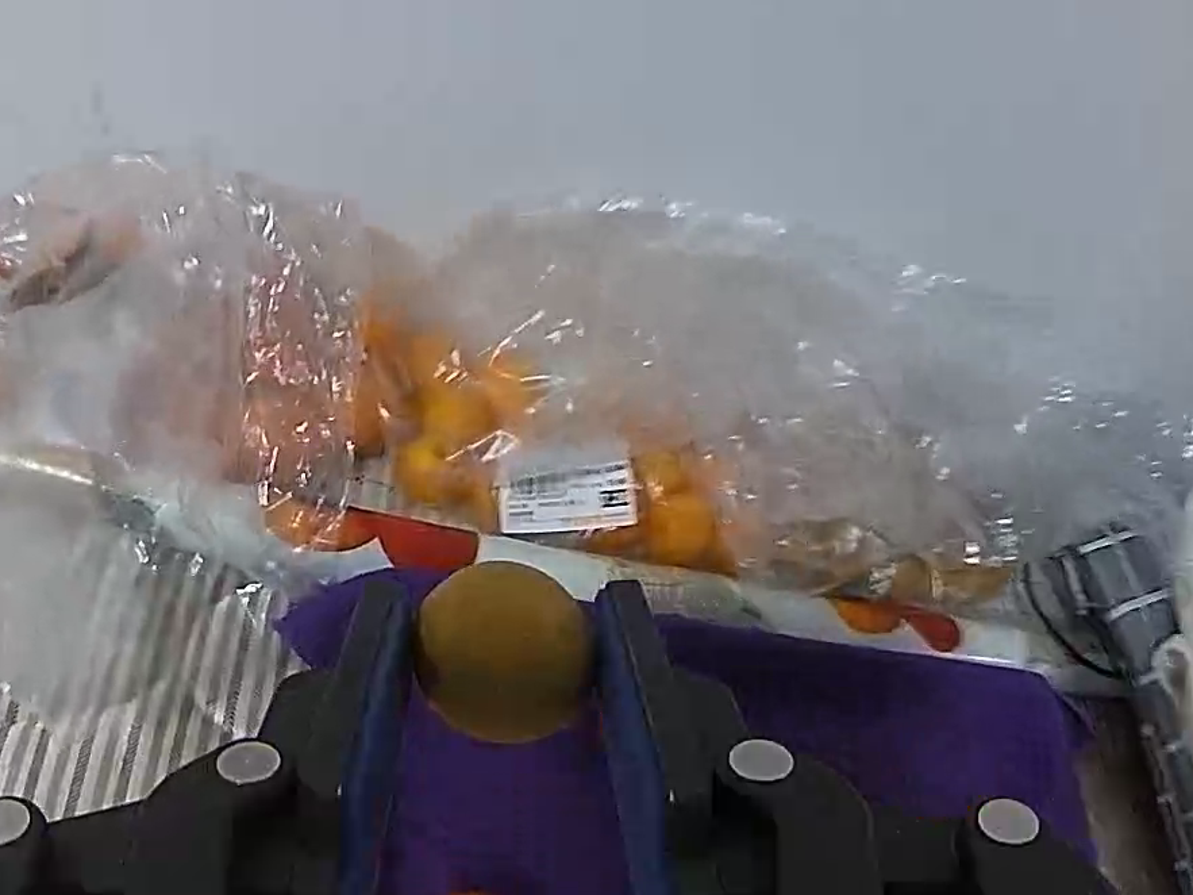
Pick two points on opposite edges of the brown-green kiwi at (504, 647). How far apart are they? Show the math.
Physical span ≈ 2.7 cm
Edges: (495, 741), (513, 564)
Apparent span = sqrt((513 - 495)^2 + (741 - 564)^2) = 178 px
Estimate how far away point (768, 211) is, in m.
0.358
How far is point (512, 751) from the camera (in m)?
0.281
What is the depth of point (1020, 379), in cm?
34.5
